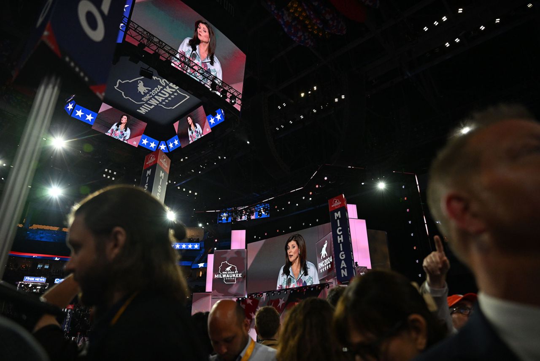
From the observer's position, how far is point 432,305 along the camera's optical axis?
1.81 metres

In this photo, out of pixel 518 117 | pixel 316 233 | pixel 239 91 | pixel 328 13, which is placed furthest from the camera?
pixel 316 233

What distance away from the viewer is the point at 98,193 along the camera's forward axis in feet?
4.96

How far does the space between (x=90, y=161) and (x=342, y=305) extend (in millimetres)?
13572

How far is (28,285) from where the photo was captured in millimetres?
22453

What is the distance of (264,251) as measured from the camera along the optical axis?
17.8 meters

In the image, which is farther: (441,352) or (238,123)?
(238,123)

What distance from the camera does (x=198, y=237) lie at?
110 feet

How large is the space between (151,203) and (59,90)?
0.60m

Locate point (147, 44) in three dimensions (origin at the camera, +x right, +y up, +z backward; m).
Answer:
(-3.00, 3.34, -7.65)

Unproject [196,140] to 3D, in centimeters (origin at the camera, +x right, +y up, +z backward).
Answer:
(-229, 123, -970)

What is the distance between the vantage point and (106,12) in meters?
1.41

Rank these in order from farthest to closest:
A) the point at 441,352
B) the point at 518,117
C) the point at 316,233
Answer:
1. the point at 316,233
2. the point at 518,117
3. the point at 441,352

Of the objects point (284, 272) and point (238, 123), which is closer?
point (238, 123)

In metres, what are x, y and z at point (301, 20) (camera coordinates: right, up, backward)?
(0.75, 3.87, -7.57)

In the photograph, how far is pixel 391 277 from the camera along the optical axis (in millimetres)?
1585

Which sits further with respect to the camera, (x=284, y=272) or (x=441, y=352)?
(x=284, y=272)

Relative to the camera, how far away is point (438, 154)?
111 centimetres

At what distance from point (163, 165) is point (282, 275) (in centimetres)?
1182

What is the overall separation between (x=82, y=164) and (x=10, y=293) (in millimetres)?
17299

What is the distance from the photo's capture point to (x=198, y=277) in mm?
28672

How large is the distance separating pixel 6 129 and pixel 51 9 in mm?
14306

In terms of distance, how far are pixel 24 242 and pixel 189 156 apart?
2192cm
